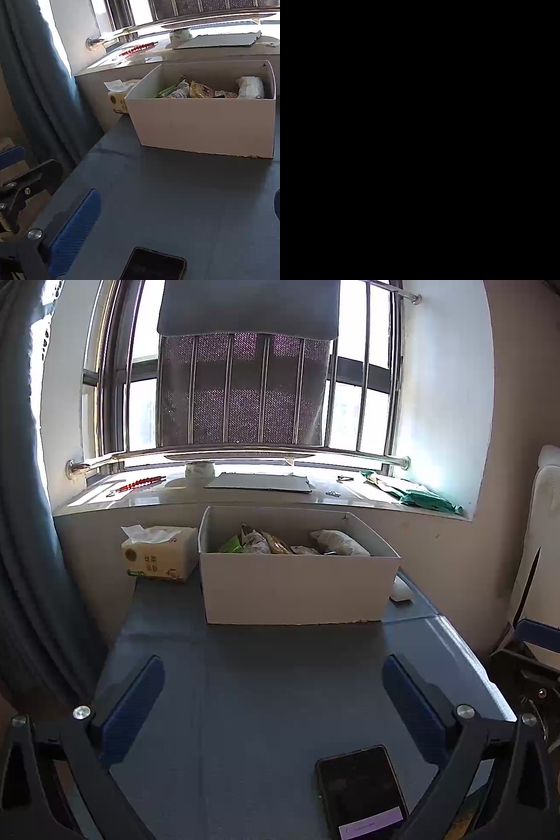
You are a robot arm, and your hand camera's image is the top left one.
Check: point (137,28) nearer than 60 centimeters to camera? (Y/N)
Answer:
N
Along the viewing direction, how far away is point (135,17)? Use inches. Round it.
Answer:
Approx. 40 inches
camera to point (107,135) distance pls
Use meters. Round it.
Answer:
Approx. 0.57 meters
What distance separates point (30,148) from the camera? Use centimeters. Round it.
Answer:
Approx. 102 centimeters
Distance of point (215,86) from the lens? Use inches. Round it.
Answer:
Approx. 20 inches
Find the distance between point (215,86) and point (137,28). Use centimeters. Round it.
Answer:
Approx. 72 centimeters
